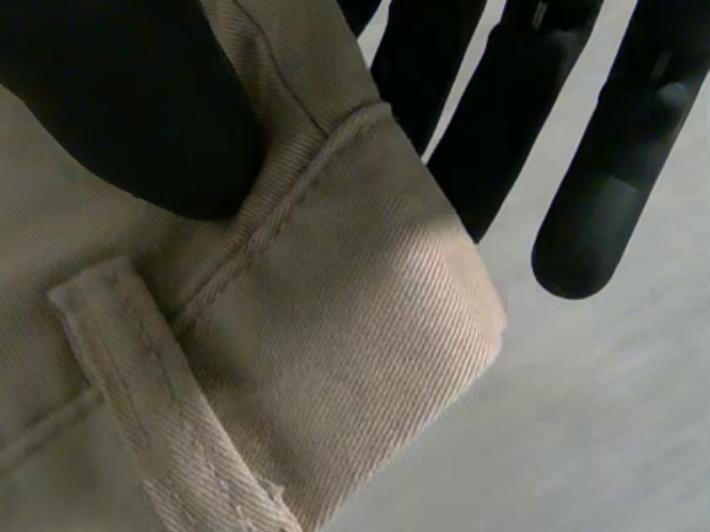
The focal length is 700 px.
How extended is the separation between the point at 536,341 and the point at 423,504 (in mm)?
151

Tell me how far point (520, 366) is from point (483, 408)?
0.144ft

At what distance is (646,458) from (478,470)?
4.93 inches

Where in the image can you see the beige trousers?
(66, 440)

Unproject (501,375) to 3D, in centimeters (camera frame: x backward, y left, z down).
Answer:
(-53.4, -11.2, 8.4)

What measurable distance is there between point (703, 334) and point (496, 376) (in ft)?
0.535

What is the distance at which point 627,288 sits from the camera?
0.544 m

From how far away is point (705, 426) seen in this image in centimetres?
51.6

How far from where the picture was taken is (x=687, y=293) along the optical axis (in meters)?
0.540

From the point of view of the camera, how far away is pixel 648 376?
0.527 m

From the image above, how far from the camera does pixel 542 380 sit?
532 mm

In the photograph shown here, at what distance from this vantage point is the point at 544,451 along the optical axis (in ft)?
1.701

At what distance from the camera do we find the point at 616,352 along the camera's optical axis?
1.749 feet

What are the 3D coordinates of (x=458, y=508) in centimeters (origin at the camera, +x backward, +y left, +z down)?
(-51.0, -7.6, 17.8)

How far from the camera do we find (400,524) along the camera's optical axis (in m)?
0.509
